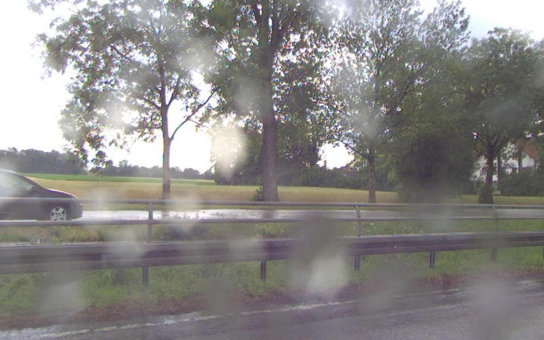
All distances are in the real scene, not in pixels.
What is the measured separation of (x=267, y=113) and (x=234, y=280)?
857 inches

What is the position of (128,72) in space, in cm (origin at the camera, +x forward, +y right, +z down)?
(2230, -608, -397)

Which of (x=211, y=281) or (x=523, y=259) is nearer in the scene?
(x=211, y=281)

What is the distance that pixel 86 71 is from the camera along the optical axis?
71.4 ft

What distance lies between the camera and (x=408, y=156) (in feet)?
122

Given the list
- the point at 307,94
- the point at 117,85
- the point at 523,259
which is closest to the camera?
the point at 523,259

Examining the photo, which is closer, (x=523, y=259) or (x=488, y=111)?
(x=523, y=259)

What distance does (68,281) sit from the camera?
289 inches

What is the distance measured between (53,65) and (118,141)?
4673mm

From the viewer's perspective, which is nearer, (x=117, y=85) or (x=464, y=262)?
(x=464, y=262)

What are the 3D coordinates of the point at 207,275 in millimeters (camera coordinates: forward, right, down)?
(7934, -978, 1527)

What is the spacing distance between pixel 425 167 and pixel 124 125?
2248 cm

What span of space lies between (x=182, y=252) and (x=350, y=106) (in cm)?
2688

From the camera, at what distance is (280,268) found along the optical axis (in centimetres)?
858

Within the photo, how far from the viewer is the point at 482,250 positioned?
12941 mm

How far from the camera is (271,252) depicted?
818 centimetres

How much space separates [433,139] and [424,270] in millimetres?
30485

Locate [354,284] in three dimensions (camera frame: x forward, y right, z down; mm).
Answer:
(8182, 1253, 1679)

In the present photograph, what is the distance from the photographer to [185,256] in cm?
737

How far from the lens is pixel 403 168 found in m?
39.0

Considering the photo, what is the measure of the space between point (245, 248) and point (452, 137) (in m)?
32.8

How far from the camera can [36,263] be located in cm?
624

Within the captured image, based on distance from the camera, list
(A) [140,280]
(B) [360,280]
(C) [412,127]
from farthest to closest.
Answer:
(C) [412,127] > (B) [360,280] > (A) [140,280]
